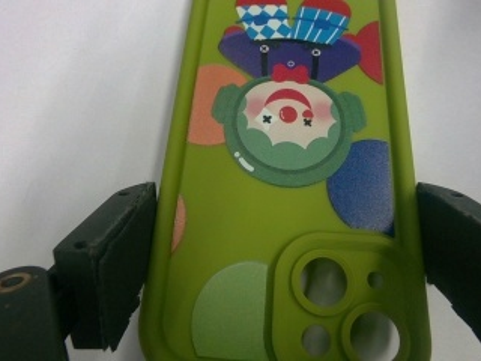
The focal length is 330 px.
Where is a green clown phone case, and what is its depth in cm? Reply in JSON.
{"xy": [284, 279], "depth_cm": 7.8}
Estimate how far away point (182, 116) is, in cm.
9.1
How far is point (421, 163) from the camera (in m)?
0.115
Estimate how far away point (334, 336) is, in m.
0.074
